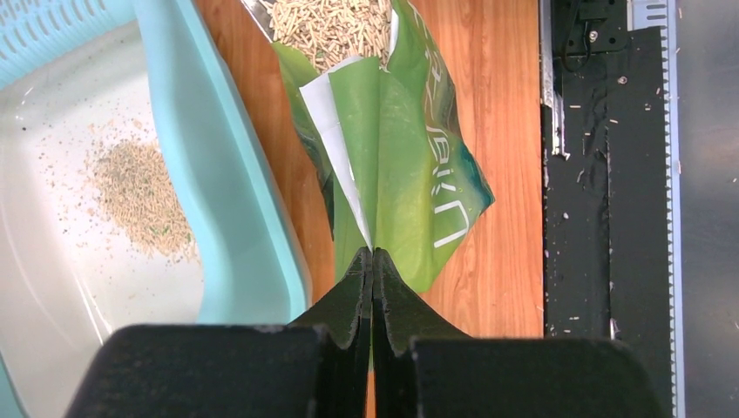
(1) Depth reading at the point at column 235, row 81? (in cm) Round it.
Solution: Approximately 44 centimeters.
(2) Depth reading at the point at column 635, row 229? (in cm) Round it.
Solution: Approximately 38 centimeters.
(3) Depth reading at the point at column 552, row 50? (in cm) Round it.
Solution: Approximately 40 centimeters.
